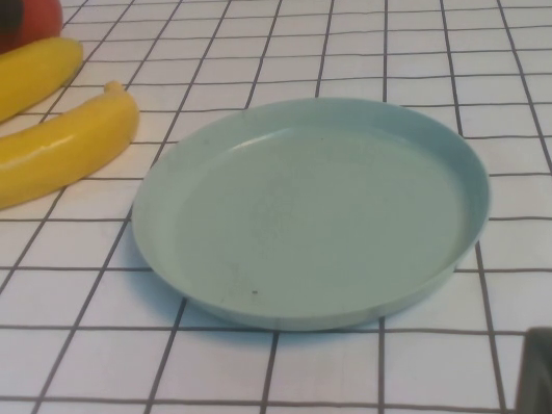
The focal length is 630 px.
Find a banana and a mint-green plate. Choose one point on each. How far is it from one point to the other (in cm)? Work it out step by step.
Banana: pixel (45, 157), depth ≈ 38.5 cm
Mint-green plate: pixel (301, 214), depth ≈ 36.8 cm
Offset across the image ≈ 16.0 cm
Depth offset = 38.5 - 36.8 = 1.7 cm
Distance = √(offset across the image² + depth offset²) = √(16.0² + 1.7²) = 16.1 cm
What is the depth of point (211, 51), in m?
0.55
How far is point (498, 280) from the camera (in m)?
0.33
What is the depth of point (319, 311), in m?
0.31
